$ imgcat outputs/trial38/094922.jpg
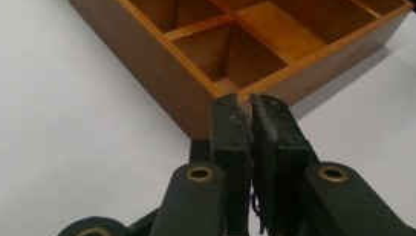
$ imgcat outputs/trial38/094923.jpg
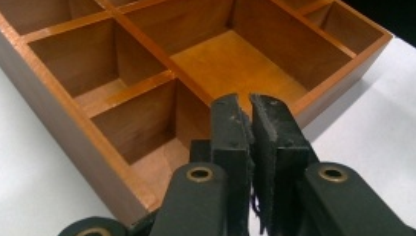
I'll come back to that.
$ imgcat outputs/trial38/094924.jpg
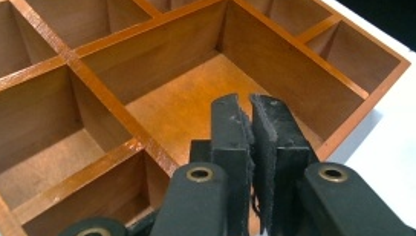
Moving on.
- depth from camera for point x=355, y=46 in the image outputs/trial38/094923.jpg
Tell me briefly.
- Roughly 0.303 m from the viewpoint.
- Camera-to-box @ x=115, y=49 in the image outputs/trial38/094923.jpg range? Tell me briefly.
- About 0.233 m.
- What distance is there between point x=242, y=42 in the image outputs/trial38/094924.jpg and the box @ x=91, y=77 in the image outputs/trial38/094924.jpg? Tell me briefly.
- Roughly 0.125 m.
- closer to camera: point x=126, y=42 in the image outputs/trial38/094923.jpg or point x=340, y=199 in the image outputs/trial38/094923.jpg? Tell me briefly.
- That's point x=340, y=199 in the image outputs/trial38/094923.jpg.
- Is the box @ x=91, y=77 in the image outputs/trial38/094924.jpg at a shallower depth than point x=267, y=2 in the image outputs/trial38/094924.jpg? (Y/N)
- Y
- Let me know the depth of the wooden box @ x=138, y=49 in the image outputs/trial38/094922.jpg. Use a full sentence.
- The wooden box @ x=138, y=49 in the image outputs/trial38/094922.jpg sits about 0.230 m away.
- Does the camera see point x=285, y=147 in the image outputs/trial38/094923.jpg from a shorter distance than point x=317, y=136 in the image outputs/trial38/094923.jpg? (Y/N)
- Y
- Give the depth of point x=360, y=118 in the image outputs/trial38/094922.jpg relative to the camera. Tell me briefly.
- Close to 0.275 m.
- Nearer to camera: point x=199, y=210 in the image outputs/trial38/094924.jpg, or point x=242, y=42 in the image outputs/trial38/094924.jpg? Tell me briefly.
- Pretty sure it's point x=199, y=210 in the image outputs/trial38/094924.jpg.
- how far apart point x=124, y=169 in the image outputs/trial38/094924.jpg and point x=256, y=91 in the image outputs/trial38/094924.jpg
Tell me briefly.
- roughly 0.138 m
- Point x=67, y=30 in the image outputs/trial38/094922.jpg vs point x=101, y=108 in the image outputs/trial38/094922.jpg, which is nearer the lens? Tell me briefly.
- Point x=101, y=108 in the image outputs/trial38/094922.jpg sits closer.
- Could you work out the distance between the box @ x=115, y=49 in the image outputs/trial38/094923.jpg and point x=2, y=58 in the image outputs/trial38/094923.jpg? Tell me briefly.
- I get 0.072 m.
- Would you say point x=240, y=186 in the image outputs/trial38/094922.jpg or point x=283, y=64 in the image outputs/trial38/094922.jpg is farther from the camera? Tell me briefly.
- Point x=283, y=64 in the image outputs/trial38/094922.jpg is further.
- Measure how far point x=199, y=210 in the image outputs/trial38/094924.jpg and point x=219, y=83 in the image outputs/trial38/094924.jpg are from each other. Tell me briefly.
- The distance is about 0.199 m.
